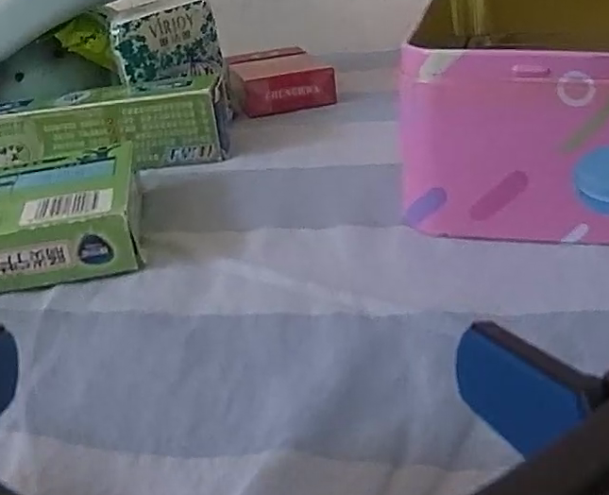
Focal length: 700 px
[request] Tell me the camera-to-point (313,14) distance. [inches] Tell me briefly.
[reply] I'd estimate 18.9in.
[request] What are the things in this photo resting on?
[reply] They are on a slightly wrinkled cloth with pale and blue-grey stripes.
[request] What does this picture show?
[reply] It shows a gripper's view of some small printed packages and an open pink container on a striped cloth.
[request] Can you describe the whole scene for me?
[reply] Several small packages, including green printed boxes, a white-and-green Virjoy pack and a red box, sit at the upper left on a striped cloth. An open pink container with colourful shapes on its side stands at the upper right. The blue-padded tips of a gripper show at the left and right edges.
